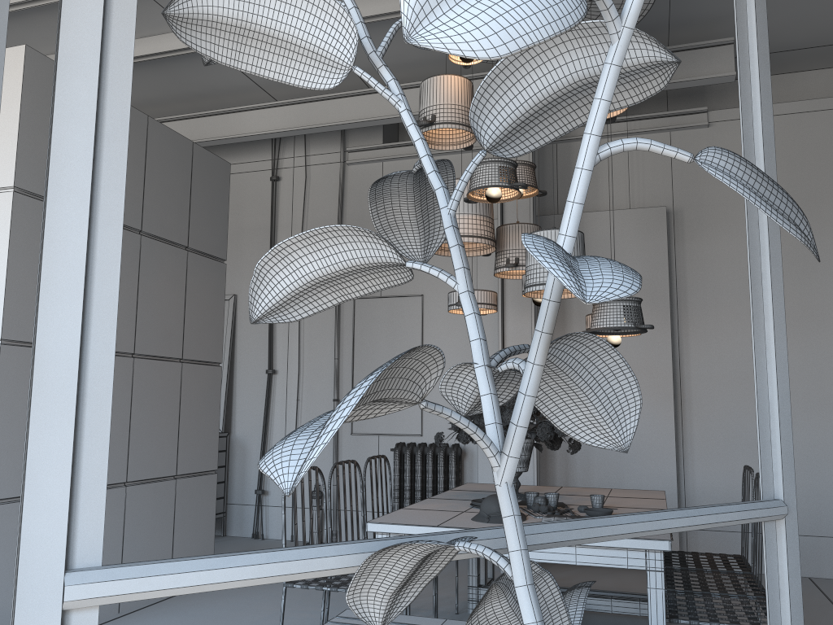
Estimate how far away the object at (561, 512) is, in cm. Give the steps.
Endpoints: (522, 513), (578, 513)
Real size: about 26.2 cm
Apparent size = 578 - 522 = 56 px
Focal length: about 720 px
Distance from the camera = focal length * real size / apparent size = 720 * 26.2 / 56 = 336.9 cm
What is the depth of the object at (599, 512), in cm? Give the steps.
Endpoints: (581, 511), (613, 512)
Real size: about 14.6 cm
Apparent size = sqrt((613 - 581)^2 + (512 - 511)^2) = 32 px
Distance from the camera = focal length * real size / apparent size = 720 * 14.6 / 32 = 328.5 cm
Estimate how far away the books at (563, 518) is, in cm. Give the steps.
Endpoints: (540, 519), (586, 518)
Real size: about 19.8 cm
Apparent size = sqrt((586 - 540)^2 + (519 - 518)^2) = 46 px
Distance from the camera = focal length * real size / apparent size = 720 * 19.8 / 46 = 309.9 cm
